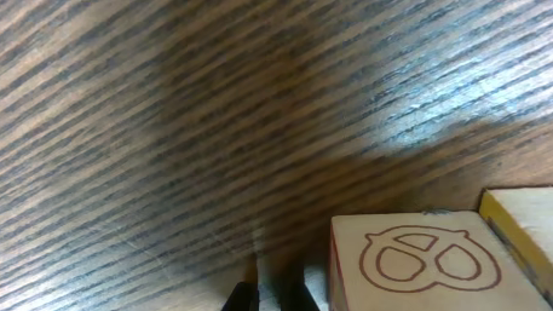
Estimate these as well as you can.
**Roughly how long would you say the red-line drawing at x=398, y=238 is, in millimeters? Leave out the unit.**
23

**Depth reading at the red-line drawing at x=398, y=238, in millimeters? Leave out the unit.**
76

